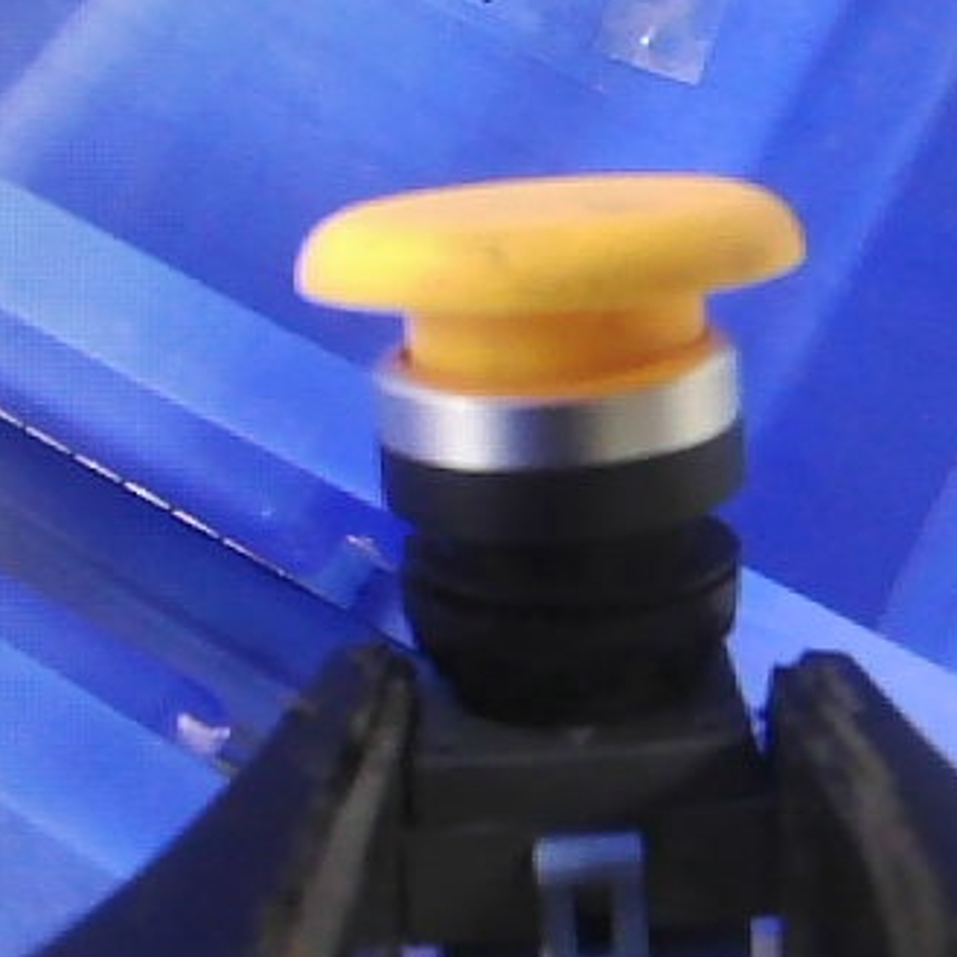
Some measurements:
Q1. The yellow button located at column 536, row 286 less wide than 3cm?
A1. yes

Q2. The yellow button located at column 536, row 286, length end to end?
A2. I'd say 3.5cm.

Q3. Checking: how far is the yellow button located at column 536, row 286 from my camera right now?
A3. The depth is 10.3cm.

